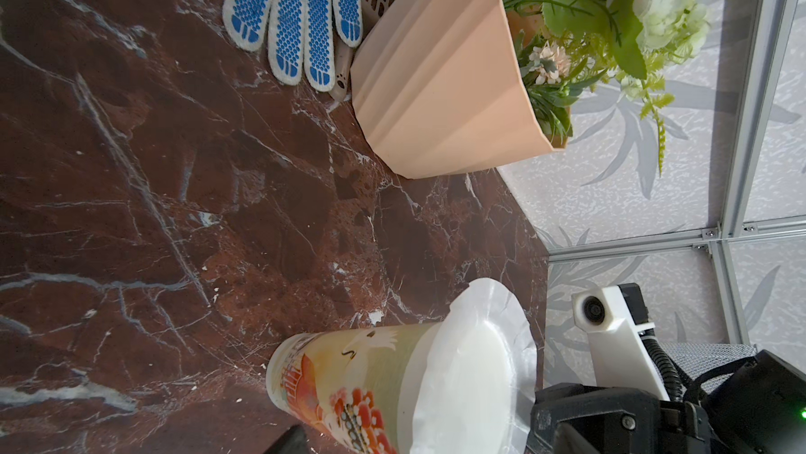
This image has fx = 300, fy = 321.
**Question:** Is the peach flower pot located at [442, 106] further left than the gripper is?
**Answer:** No

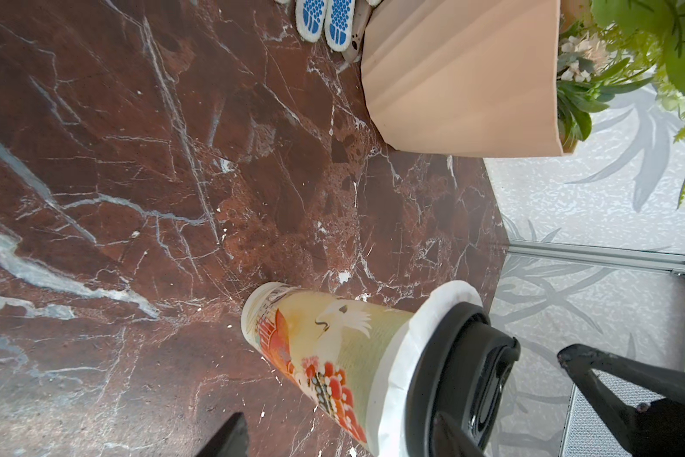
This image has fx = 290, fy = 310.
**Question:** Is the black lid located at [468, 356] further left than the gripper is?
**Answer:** No

